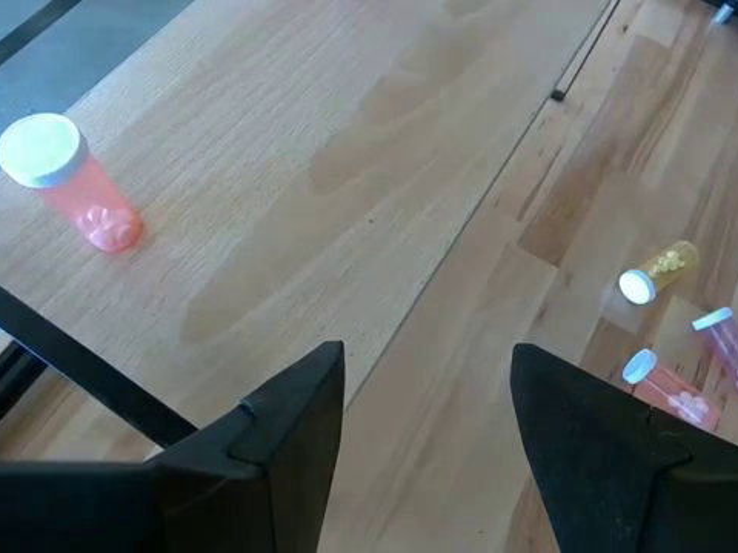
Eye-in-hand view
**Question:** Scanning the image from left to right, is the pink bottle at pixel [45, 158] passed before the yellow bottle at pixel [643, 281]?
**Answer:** yes

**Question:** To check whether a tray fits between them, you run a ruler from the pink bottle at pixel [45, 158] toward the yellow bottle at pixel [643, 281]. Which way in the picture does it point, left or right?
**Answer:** right

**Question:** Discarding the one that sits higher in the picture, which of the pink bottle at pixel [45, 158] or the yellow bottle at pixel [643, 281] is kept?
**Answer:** the yellow bottle

